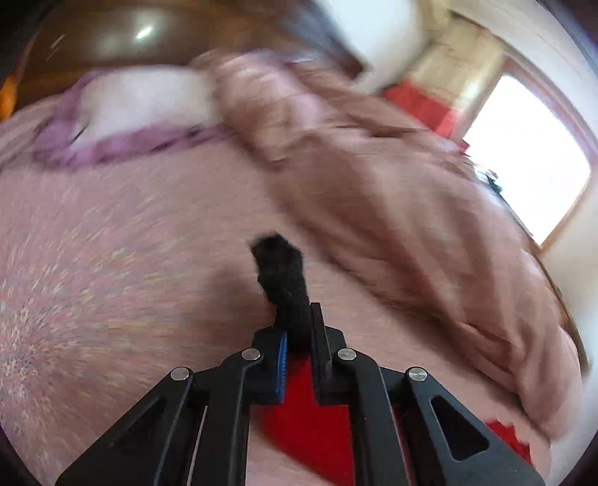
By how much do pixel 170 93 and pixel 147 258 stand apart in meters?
0.393

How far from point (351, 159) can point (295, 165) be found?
0.087 meters

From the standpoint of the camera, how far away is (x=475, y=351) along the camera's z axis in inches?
9.57

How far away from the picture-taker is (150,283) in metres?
0.154

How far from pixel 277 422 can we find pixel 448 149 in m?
0.588

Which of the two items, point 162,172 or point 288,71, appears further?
point 288,71

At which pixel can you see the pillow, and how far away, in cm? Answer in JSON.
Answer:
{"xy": [142, 101], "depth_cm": 27.5}

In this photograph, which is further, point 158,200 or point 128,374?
point 158,200

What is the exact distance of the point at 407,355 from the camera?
0.224 metres

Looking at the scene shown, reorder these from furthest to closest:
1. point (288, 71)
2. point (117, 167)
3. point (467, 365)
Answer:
point (288, 71), point (467, 365), point (117, 167)

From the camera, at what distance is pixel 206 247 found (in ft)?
0.678

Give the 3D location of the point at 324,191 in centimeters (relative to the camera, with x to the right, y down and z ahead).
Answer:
(3.2, -7.5, 28.0)

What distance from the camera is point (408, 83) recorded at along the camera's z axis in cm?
155.8

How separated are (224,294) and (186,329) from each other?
1.83 inches

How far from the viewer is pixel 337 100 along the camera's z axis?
0.556 meters

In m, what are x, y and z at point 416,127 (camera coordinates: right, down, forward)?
(0.289, -0.304, 0.453)

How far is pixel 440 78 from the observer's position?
4.568ft

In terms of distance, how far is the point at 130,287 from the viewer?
14.3 centimetres
